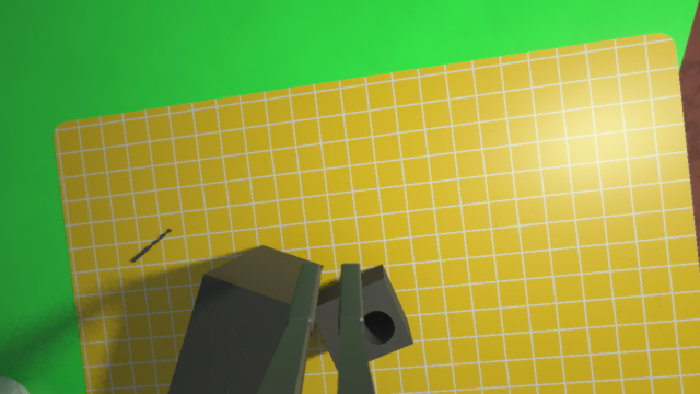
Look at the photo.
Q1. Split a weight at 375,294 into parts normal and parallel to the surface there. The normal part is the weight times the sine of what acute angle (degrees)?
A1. 90

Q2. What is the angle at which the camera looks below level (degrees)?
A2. 85

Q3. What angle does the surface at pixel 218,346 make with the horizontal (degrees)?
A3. 0

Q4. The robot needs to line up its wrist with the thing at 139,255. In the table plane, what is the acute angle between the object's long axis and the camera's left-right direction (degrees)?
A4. 39

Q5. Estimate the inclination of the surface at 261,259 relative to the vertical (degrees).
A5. 0

